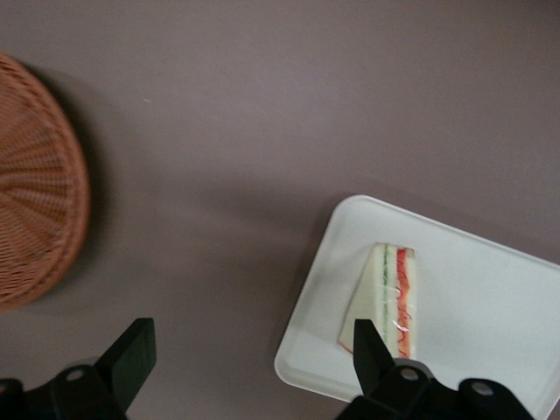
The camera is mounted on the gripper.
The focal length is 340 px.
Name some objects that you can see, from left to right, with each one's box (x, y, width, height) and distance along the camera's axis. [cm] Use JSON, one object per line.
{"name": "brown wicker basket", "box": [0, 53, 89, 258], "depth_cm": 38.3}
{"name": "white rectangular tray", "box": [275, 196, 285, 224], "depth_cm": 42.7}
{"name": "wrapped sandwich", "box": [339, 243, 77, 116], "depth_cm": 36.9}

